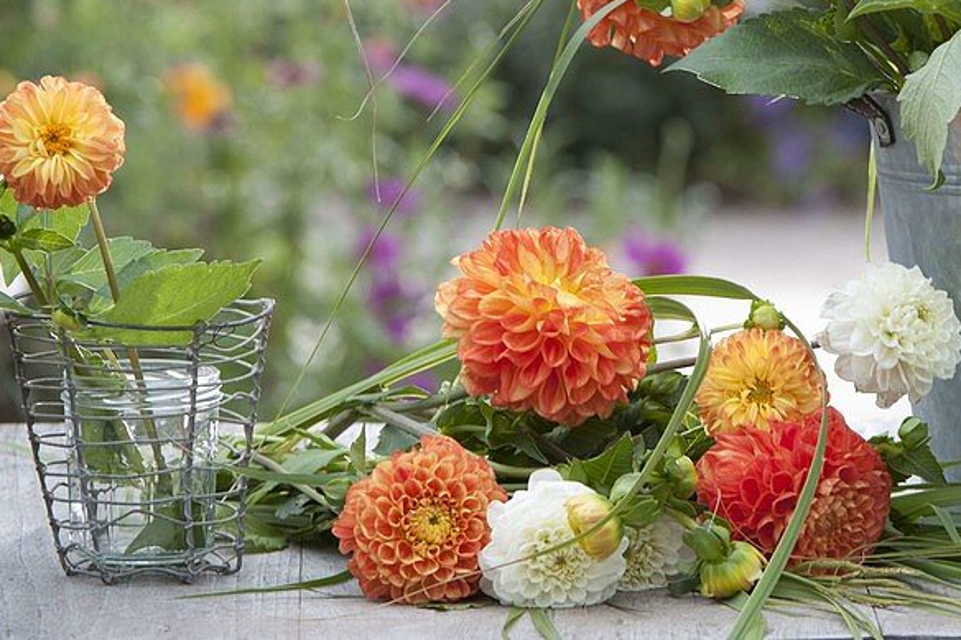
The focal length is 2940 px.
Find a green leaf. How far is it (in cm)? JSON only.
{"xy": [784, 61], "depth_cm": 158.3}
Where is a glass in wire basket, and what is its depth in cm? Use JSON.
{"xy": [142, 438], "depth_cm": 154.7}
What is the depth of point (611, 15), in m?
1.626
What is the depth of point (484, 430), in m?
1.621
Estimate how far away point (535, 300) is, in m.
1.542
